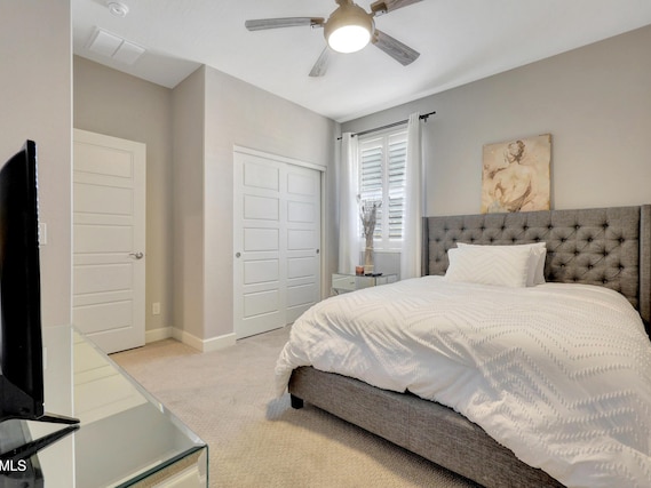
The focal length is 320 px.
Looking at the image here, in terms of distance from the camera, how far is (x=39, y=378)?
592 mm

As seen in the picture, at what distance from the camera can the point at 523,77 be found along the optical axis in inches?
118

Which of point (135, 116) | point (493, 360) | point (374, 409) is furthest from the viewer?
point (135, 116)

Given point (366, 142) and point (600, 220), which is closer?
point (600, 220)

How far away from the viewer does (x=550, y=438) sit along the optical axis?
1.10 meters

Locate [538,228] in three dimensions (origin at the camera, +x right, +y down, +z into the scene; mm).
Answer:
(1807, -137, 2836)

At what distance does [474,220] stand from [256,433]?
2628 millimetres

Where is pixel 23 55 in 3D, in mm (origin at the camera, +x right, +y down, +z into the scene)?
(-1709, -1067, 1734)

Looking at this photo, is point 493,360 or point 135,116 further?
point 135,116

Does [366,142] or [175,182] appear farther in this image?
[366,142]

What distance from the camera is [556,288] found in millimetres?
2327

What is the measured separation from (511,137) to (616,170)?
81 cm

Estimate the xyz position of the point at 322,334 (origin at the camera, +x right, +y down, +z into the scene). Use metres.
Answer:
(-0.02, 0.51, 1.80)

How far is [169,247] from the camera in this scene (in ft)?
11.0

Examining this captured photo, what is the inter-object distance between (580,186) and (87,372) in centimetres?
348

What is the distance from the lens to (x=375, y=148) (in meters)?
4.01

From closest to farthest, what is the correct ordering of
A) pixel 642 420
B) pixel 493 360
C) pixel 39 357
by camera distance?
pixel 39 357, pixel 642 420, pixel 493 360

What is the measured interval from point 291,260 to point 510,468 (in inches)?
117

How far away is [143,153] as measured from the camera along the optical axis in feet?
10.2

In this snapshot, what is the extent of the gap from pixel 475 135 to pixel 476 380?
2693mm

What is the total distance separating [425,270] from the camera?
3.45 metres

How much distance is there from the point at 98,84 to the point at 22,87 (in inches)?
51.7

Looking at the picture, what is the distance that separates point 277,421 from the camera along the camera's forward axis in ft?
6.04
